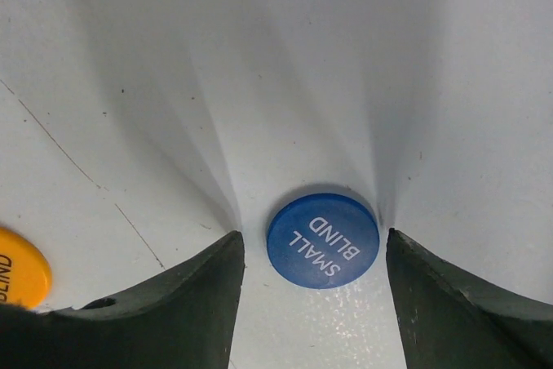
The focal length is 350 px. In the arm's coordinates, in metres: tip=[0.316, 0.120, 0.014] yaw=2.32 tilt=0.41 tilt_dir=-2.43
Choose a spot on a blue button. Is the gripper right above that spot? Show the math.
Blue button: at (324, 240)
Where the gripper would land: (314, 237)
Error right in the image ≈ 0.004 m
Error up in the image ≈ 0.000 m
Image right, in the arm's axes = (cos(yaw), sin(yaw)) = (cos(2.32), sin(2.32)) = (-0.681, 0.732)
Image up, in the arm's axes = (-sin(yaw), cos(yaw)) = (-0.732, -0.681)
Move = error right × image right + error up × image up = 0.004 × (-0.681, 0.732) + 0.000 × (-0.732, -0.681) = (-0.003, 0.003) m
New position = tip + move = (0.316, 0.120) + (-0.003, 0.003) = (0.313, 0.123) m
Distance to move = √((-0.003)² + 0.003²) = 0.004 m
Lined up (within 0.02 m)? 0.004 < 0.02, so yes
